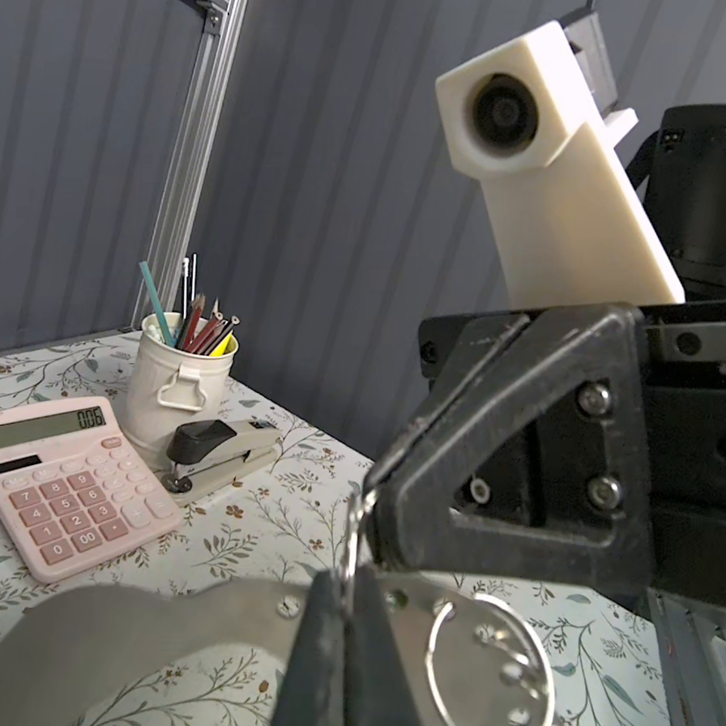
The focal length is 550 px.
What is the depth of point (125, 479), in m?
0.46
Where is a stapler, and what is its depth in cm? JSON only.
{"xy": [219, 450], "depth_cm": 50.0}
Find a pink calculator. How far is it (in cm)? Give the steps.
Location: (78, 501)
Edge pixels: (2, 520), (126, 441)
Size in the image = sqrt((126 - 2)^2 + (520 - 441)^2) = 147 px
Physical size ≈ 11.3 cm
Distance from the camera = focal length * physical size / size in the image = 550 * 11.3 / 147 = 42.3 cm
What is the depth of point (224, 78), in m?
0.76
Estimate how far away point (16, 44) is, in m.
0.54
